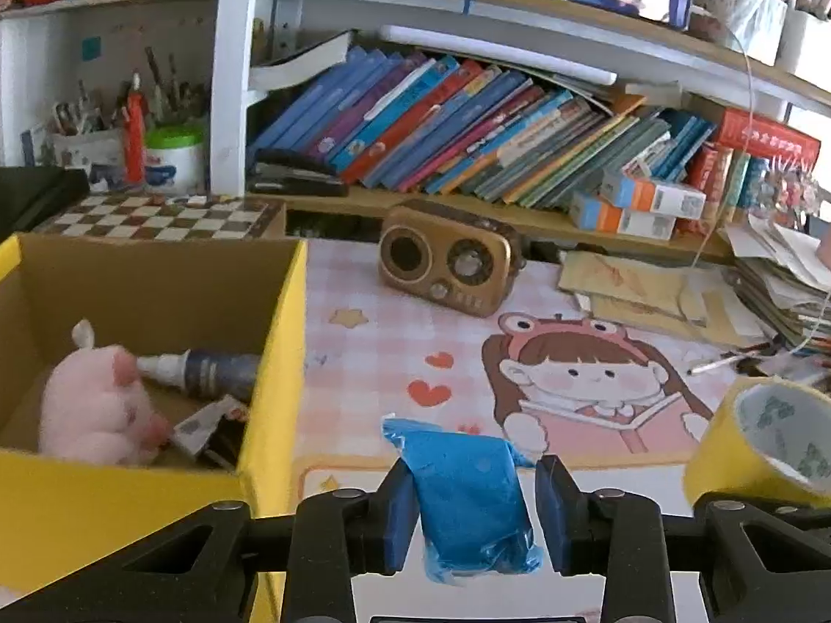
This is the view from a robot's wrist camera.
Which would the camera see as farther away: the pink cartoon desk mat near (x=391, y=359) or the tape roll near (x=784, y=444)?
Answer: The pink cartoon desk mat.
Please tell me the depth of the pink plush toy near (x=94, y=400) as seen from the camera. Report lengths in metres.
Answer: About 0.247 metres.
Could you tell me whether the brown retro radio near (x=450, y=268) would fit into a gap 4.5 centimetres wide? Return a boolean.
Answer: False
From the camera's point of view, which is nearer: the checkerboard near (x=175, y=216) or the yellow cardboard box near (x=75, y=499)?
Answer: The yellow cardboard box.
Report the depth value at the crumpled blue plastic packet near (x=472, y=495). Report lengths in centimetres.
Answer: About 12.8 centimetres.
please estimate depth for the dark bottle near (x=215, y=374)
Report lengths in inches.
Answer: About 13.7 inches.
